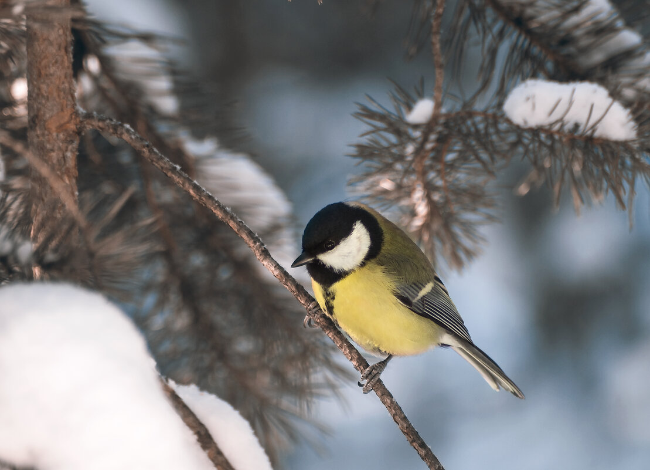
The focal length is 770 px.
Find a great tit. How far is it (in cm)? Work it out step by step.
Pixel: (385, 291)
Edges: (310, 221), (523, 397)
Size in pixels = √((523 − 310)² + (397 − 221)²) = 276 px
Physical size ≈ 12.5 cm
Depth = focal length × physical size / size in pixels = 770 × 12.5 / 276 = 34.9 cm
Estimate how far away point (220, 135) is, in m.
0.32
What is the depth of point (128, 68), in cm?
29.6
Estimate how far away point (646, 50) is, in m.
0.29
